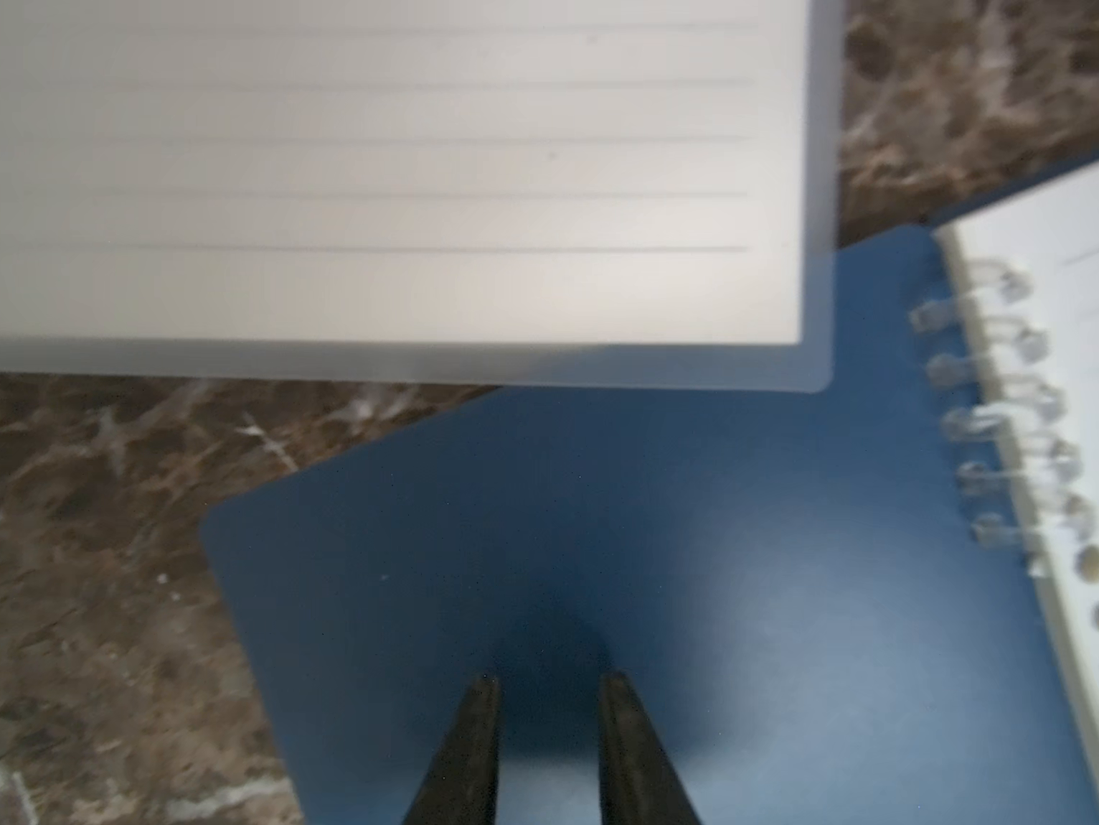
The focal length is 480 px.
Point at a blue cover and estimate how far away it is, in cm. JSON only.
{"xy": [721, 543], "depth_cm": 9.3}
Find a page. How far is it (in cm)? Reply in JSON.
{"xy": [430, 171], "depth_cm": 8.6}
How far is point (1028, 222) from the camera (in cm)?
8.3
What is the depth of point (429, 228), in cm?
8.7
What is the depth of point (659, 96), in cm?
8.4
